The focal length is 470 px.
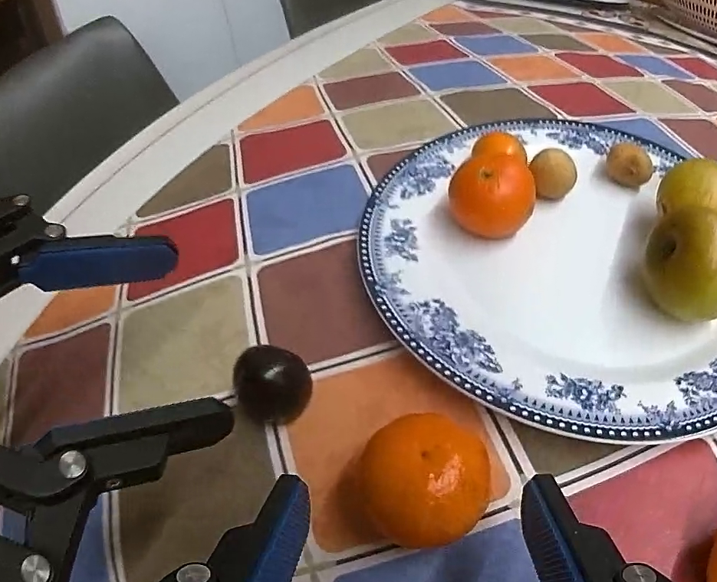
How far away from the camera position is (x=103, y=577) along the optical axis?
0.135 meters

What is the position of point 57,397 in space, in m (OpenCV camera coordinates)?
(-0.153, 0.047, 0.198)

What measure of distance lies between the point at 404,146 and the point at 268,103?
15.3 centimetres

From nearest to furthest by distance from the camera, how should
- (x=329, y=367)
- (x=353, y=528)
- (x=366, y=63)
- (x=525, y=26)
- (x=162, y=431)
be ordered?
(x=162, y=431) → (x=353, y=528) → (x=329, y=367) → (x=366, y=63) → (x=525, y=26)

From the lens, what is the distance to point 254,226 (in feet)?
0.845

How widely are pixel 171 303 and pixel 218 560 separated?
16.7cm

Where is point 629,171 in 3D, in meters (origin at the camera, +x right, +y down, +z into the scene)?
(0.146, -0.071, 0.226)

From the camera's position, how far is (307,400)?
0.550ft

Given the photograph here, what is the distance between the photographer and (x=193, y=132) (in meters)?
0.370

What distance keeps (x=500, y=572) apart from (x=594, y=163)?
0.755ft

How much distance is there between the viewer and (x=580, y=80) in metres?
0.356

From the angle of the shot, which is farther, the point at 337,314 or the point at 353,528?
the point at 337,314

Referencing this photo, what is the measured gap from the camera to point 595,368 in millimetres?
159

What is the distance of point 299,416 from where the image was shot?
17.2 centimetres

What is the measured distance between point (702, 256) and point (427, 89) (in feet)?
0.881

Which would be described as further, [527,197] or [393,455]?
[527,197]

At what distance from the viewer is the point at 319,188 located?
27.3 cm
